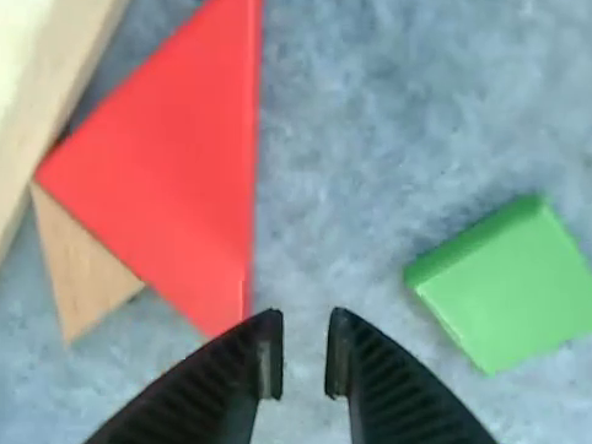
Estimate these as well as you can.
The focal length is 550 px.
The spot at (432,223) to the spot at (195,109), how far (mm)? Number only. 59
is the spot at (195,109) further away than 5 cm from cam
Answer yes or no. yes
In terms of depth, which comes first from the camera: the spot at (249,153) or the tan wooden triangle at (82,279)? spot at (249,153)
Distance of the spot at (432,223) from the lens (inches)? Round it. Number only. 5
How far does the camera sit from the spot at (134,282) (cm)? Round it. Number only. 14
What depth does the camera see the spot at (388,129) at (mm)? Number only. 119
